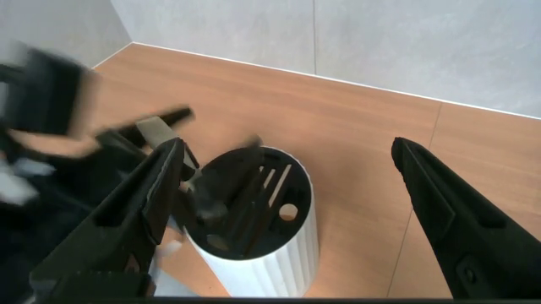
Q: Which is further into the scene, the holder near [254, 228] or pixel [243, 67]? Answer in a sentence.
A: Of the holder near [254, 228] and pixel [243, 67], the one with the larger depth is pixel [243, 67].
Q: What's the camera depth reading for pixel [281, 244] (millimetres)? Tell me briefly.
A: The scene depth at pixel [281, 244] is 272mm.
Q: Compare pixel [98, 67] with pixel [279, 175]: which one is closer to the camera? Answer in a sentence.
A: From the camera's viewpoint, the closer of pixel [98, 67] and pixel [279, 175] is pixel [279, 175].
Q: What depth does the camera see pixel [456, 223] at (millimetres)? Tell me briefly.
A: The camera's distance to pixel [456, 223] comes out to 84mm.
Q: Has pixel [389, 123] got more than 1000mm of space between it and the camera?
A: Nope
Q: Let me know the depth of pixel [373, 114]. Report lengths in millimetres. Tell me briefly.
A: The image puts pixel [373, 114] at a depth of 625mm.
